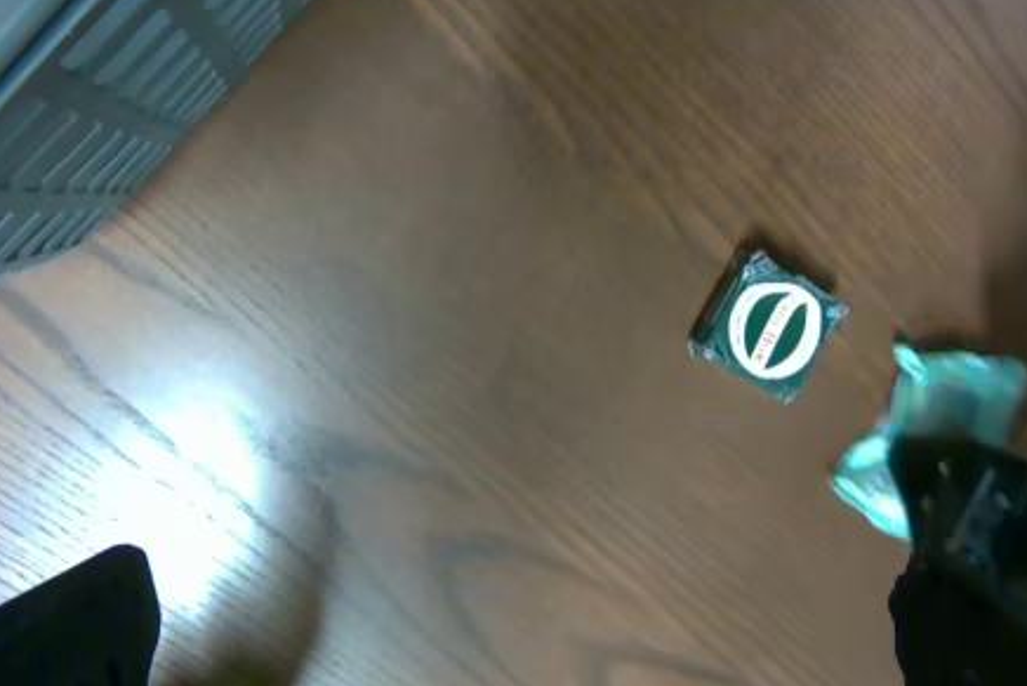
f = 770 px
the teal packet near (766, 321) - width: 65 millimeters
